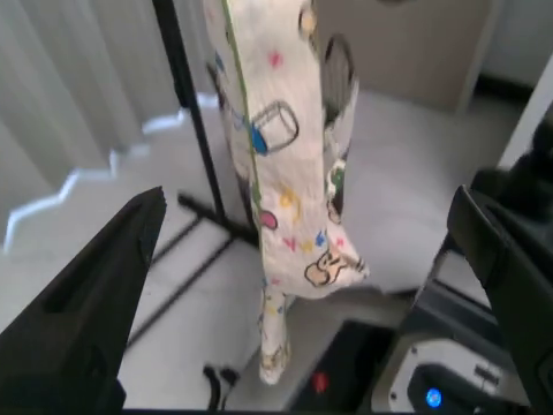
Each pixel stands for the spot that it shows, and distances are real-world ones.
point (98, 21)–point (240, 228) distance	78.9 centimeters
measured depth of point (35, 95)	114.1 centimeters
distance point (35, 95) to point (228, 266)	79.4 centimeters
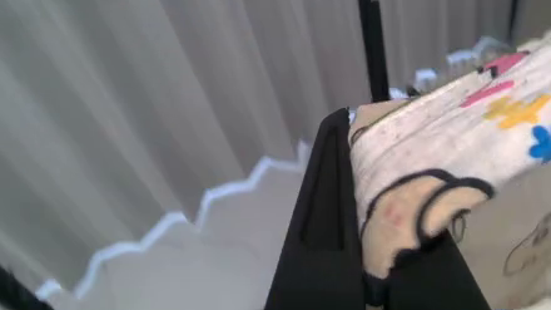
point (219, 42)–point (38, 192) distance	67.2 centimeters
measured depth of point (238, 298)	121.3 centimeters
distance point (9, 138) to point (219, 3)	65.6 centimeters
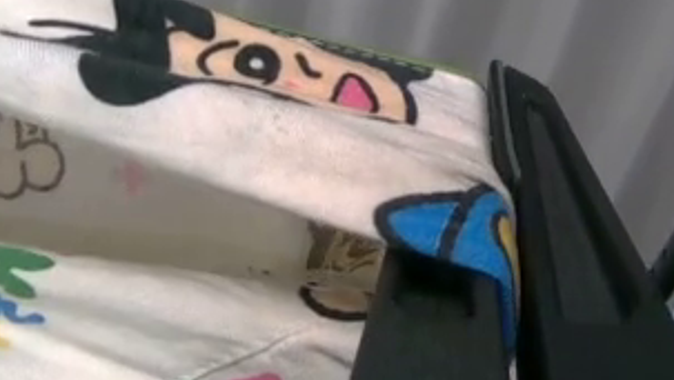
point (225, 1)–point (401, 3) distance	41.2 centimeters
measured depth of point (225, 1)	153.0 centimeters
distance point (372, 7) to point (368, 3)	1.2 centimeters
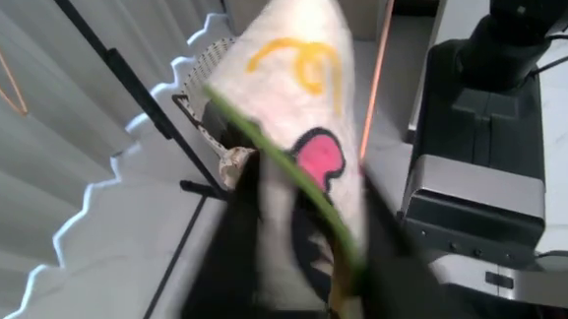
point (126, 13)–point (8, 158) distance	72.3 centimeters
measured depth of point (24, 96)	102.3 centimeters
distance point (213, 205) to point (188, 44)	97.5 centimeters
